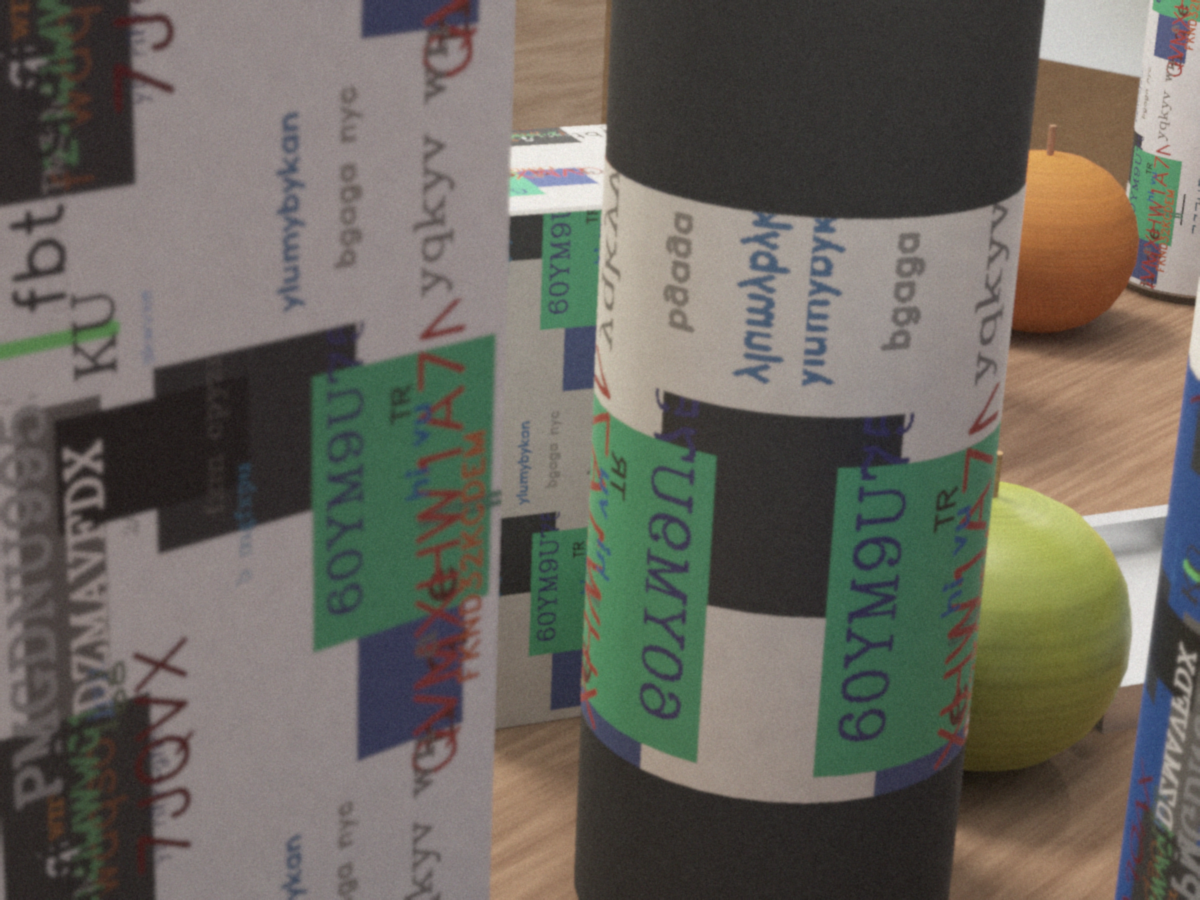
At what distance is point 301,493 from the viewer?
0.272 meters

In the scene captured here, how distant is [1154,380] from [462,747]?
1.760 feet

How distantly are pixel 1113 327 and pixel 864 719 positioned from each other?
441 mm

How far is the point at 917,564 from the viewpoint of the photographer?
1.411 ft

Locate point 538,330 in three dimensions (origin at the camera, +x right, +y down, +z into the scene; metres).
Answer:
(-0.013, -0.025, 0.515)

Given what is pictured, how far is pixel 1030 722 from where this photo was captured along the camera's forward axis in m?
0.511

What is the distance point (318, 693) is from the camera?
282mm

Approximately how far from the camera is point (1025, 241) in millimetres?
804

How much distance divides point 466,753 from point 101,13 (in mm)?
109

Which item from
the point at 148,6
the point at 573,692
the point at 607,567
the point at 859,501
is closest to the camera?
the point at 148,6

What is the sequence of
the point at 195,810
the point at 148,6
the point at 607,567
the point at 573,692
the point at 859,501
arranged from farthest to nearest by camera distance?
the point at 573,692
the point at 607,567
the point at 859,501
the point at 195,810
the point at 148,6

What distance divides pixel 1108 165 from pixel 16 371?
15.310ft

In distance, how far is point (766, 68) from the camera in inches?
15.53

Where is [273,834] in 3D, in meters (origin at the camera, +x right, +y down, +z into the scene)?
(-0.038, 0.045, 0.284)

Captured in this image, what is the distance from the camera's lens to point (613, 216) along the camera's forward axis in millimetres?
428

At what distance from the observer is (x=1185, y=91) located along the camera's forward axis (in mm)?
849

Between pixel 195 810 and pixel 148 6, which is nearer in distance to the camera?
pixel 148 6

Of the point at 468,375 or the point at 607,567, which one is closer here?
the point at 468,375

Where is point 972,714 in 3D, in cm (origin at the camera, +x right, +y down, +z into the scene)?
(7.9, 5.6, 51.0)

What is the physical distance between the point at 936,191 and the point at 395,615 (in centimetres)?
15.5

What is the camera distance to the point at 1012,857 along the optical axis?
50.4cm

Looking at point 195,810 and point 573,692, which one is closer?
point 195,810

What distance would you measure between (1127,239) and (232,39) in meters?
0.607
